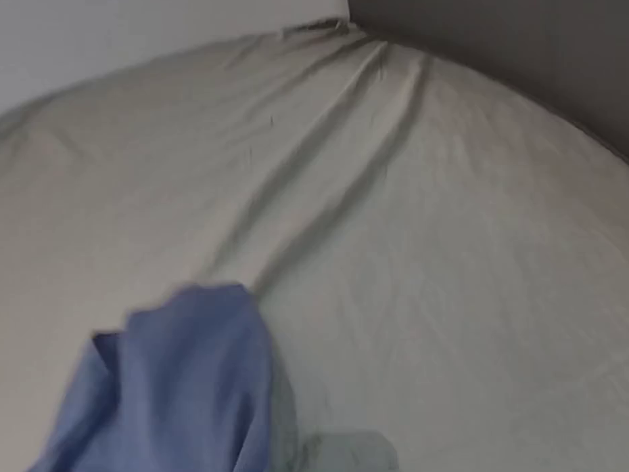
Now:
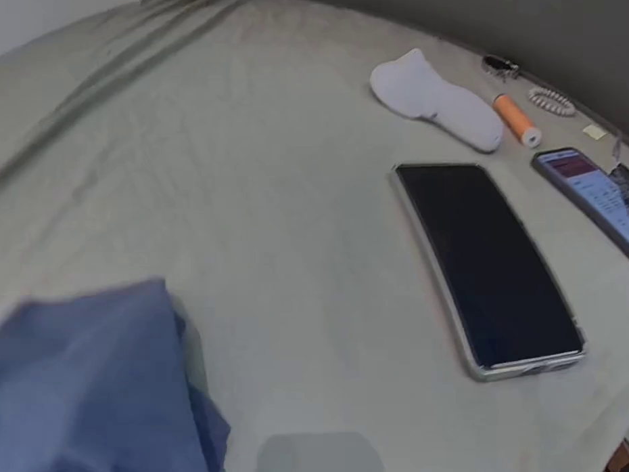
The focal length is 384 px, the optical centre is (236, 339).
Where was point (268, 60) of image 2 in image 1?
[536, 246]
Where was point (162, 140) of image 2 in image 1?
[434, 462]
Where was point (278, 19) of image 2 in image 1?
[497, 127]
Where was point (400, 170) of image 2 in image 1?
out of view
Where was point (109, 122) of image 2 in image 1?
[326, 351]
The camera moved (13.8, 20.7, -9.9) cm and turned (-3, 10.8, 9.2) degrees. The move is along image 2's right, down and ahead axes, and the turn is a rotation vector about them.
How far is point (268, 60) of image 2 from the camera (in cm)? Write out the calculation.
Match in image 1: (536, 246)
Lens distortion: too large to triangulate
Estimated depth ≈ 37.5 cm
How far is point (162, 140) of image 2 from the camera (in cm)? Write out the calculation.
Match in image 1: (434, 462)
Lens distortion: too large to triangulate
Estimated depth ≈ 29.3 cm
